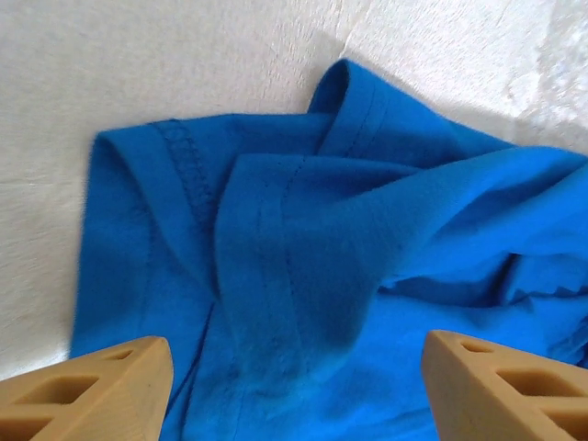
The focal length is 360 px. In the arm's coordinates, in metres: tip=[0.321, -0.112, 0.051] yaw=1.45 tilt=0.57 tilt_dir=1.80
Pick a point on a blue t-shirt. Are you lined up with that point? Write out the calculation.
Blue t-shirt: pixel (295, 248)
Going straight down, the gripper lands at: (270, 325)
Gap right in the image ≈ 0.010 m
Gap up in the image ≈ 0.021 m
Image right, in the arm's axes = (cos(yaw), sin(yaw)) = (cos(1.45), sin(1.45)) = (0.121, 0.993)
Image up, in the arm's axes = (-sin(yaw), cos(yaw)) = (-0.993, 0.121)
Move = gap right * image right + gap up * image up = 0.010 * (0.121, 0.993) + 0.021 * (-0.993, 0.121) = (-0.020, 0.012) m
Target = tip + move = (0.321, -0.112) + (-0.020, 0.012) = (0.301, -0.100) m
Length of the move = sqrt((-0.020)^2 + 0.012^2) = 0.023 m
Lined up (within 0.02 m)? 0.023 >= 0.02, so no
